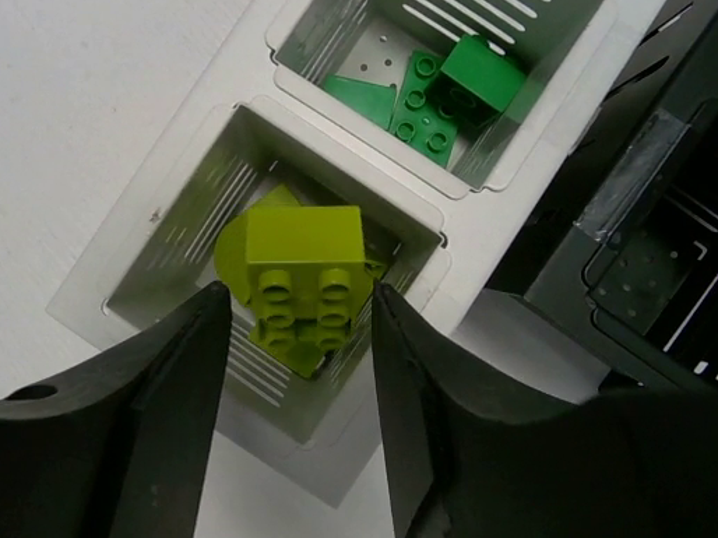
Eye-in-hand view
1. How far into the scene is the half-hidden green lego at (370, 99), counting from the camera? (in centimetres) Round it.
Approximately 24 cm.
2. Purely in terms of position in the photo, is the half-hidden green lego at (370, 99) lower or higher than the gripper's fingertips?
Higher.
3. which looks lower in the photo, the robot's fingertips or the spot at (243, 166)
The robot's fingertips.
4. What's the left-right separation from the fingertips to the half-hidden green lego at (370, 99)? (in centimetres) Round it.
3 cm to the right.
